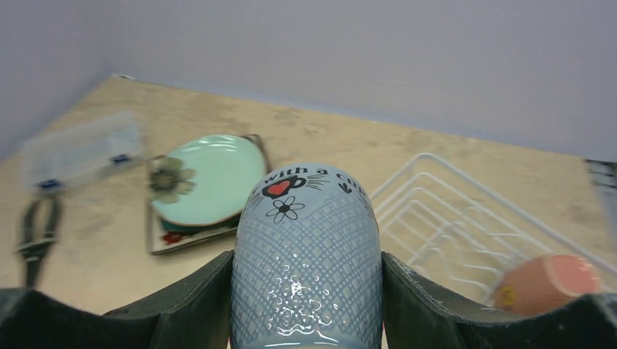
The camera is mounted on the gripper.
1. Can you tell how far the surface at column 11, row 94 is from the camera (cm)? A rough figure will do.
Around 63 cm
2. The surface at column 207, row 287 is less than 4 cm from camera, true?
No
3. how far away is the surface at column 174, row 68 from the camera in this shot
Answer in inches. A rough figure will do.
Around 30 in
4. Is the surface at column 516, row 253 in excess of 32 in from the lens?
No
